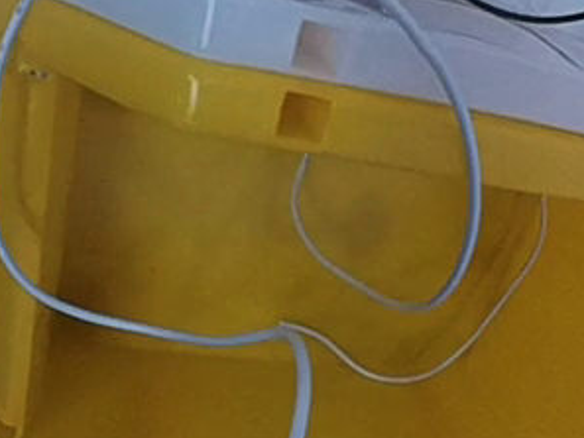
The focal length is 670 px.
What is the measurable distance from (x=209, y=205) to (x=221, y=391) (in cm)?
5.6

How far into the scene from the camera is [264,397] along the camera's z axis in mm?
195

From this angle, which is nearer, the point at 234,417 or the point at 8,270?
the point at 8,270

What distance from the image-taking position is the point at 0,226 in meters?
0.127

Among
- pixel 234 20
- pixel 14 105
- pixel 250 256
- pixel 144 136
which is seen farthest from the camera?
pixel 250 256

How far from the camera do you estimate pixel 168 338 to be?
18.4 centimetres

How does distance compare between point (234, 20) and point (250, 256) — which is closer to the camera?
point (234, 20)

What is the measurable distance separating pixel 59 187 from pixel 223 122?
54 millimetres

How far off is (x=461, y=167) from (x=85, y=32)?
0.061 m

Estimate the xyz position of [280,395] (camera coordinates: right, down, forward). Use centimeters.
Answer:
(-0.3, 5.3, 19.8)

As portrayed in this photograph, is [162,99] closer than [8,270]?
Yes

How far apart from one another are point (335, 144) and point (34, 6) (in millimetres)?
54

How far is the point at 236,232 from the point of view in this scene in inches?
7.33

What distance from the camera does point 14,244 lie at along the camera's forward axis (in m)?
0.129

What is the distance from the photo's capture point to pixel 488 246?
20.9 cm

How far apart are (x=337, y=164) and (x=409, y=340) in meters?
0.073

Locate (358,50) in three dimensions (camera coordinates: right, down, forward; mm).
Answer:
(9, -23, 89)

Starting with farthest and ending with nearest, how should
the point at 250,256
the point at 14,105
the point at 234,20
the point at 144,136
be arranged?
the point at 250,256, the point at 144,136, the point at 14,105, the point at 234,20

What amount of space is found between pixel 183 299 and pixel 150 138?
0.168 ft

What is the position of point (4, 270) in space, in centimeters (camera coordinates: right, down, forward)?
(-6.0, 1.2, 13.2)

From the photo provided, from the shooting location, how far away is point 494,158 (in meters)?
0.102

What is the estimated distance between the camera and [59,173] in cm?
12.5

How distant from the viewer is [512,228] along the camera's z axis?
0.207 meters
